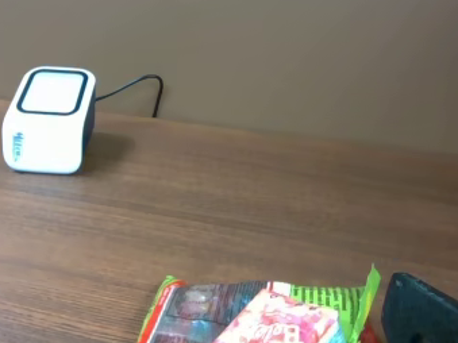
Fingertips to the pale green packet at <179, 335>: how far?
19.6 centimetres
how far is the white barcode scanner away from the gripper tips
40.9 centimetres
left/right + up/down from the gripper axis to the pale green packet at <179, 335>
right 0.3 centimetres; down 15.4 centimetres
